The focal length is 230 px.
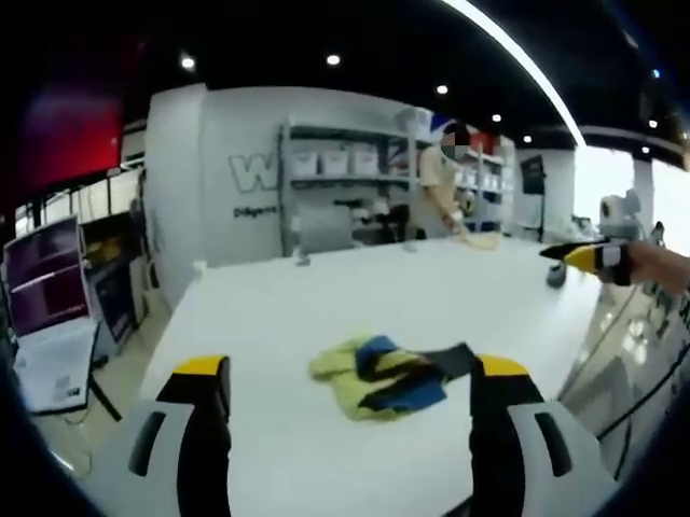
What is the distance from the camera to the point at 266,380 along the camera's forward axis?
337 millimetres

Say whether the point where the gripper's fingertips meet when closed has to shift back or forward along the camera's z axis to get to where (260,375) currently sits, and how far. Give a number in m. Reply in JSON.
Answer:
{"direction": "forward", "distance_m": 0.223}

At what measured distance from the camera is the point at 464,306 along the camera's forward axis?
0.549m

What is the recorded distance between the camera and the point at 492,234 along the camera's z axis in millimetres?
1347

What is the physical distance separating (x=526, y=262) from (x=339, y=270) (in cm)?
86.4

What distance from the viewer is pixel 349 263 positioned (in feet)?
2.874

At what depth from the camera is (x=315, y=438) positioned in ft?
0.780

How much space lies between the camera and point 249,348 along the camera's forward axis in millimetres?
413

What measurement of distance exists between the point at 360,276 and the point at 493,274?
1.637ft

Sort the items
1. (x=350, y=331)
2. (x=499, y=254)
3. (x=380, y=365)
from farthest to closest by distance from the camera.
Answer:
(x=499, y=254) → (x=350, y=331) → (x=380, y=365)

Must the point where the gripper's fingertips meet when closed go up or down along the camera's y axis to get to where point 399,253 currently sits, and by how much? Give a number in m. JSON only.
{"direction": "up", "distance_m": 0.073}

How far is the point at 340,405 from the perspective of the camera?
0.295m

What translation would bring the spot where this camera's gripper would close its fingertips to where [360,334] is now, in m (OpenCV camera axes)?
(0.025, 0.109, 0.341)

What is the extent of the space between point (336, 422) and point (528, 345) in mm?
429

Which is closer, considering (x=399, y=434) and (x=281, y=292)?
(x=399, y=434)

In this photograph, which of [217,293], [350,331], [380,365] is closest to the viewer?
[380,365]

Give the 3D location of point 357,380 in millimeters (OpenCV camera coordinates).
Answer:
(13, 203, 343)

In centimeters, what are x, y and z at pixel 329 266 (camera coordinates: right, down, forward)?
(-7.6, 2.9, 85.1)

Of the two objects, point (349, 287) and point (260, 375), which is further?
point (349, 287)

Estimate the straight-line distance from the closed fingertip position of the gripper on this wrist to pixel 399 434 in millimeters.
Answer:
236

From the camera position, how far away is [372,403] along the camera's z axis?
0.286 meters

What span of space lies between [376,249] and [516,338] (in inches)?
28.52

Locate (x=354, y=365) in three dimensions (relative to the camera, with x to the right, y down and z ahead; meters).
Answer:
(0.008, 0.187, 0.371)

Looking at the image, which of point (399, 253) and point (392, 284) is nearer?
point (392, 284)

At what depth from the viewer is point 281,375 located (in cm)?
35.3

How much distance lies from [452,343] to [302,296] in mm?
409

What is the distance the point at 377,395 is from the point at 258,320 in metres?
0.344
